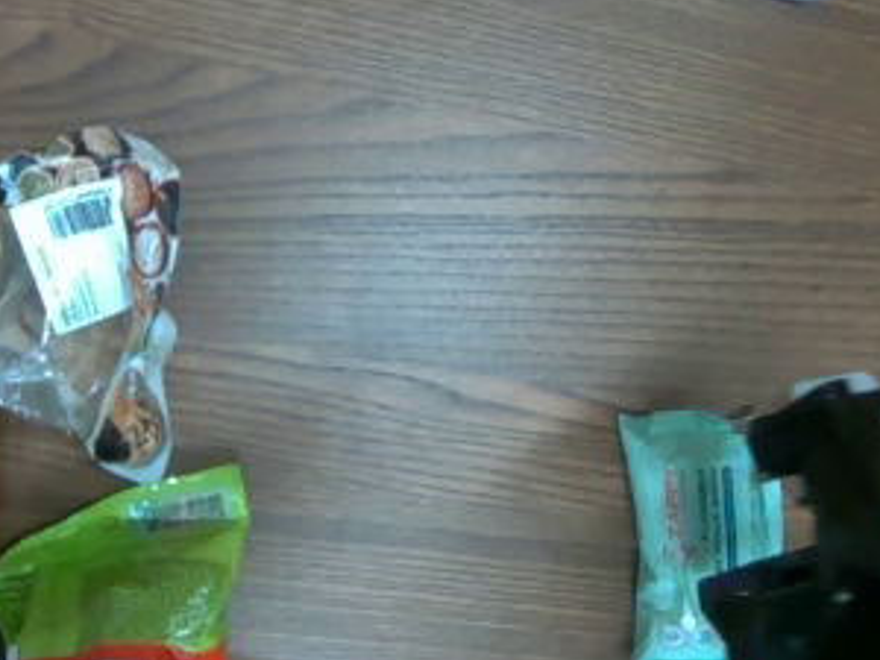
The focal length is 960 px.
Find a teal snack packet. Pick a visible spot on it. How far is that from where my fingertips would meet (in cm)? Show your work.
Where the fingertips would meet: pixel (484, 656), depth: about 9.5 cm
Teal snack packet: pixel (708, 511), depth: about 45.4 cm
Forward = object depth - fingertip depth = 45.4 - 9.5 = 35.9 cm
Right of the fingertips: about 10.3 cm
Down from the fingertips: about 5.8 cm
Distance = sqrt(forward^2 + right^2 + down^2) = sqrt(35.9^2 + 10.3^2 + 5.8^2) = 37.8 cm
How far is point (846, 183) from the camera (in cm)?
49.7
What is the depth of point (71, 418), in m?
0.37
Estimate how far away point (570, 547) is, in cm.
45.5
